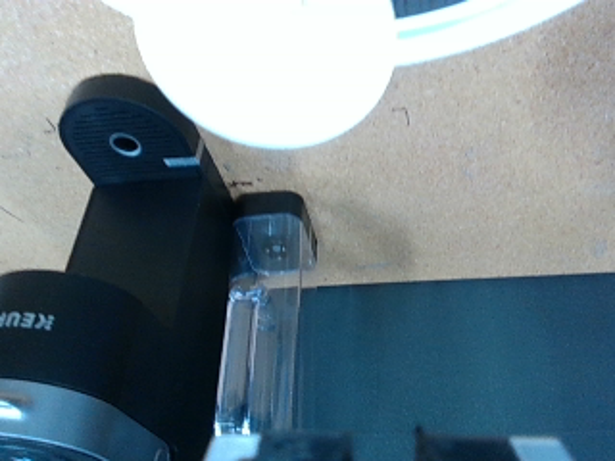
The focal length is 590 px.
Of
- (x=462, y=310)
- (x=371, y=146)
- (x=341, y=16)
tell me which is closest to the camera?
(x=341, y=16)

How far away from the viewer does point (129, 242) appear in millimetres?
543

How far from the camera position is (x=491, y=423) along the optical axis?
0.669m

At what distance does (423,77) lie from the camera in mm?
497

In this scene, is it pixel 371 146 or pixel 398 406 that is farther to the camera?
pixel 398 406

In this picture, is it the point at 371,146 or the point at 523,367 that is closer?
the point at 371,146

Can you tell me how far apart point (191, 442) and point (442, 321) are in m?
0.364

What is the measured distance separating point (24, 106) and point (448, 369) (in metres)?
0.541

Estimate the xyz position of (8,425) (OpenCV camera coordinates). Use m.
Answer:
(-0.182, 0.116, 0.349)

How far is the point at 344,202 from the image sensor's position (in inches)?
25.38

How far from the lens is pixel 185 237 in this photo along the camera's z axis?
21.20 inches

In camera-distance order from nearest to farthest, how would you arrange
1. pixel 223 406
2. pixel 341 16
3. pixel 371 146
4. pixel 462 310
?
pixel 341 16 → pixel 223 406 → pixel 371 146 → pixel 462 310

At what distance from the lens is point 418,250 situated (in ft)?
2.344

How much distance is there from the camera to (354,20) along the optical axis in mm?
157

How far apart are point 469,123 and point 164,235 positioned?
0.977 ft

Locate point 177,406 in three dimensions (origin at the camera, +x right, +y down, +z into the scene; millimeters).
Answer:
(-114, 145, 484)

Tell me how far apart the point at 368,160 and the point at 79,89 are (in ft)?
0.894

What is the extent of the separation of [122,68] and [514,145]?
0.361 m

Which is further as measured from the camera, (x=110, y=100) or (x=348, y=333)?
(x=348, y=333)

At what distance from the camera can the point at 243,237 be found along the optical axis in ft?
2.102

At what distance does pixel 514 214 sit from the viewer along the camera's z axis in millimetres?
643

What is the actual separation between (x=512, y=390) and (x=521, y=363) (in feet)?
0.115

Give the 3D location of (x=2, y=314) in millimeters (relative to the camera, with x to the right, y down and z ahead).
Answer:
(-208, 56, 391)
